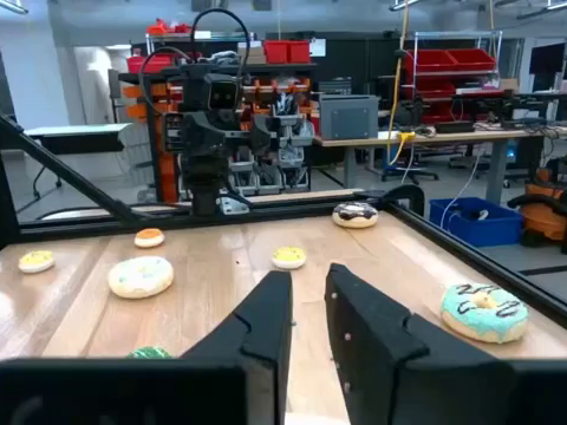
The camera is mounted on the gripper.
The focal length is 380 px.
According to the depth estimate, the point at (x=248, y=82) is 2.162 meters from the camera.
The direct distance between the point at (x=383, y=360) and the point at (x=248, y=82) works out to 2.243 meters.
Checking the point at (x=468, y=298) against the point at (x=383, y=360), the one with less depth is the point at (x=383, y=360).
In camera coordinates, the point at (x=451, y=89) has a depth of 3.512 meters.
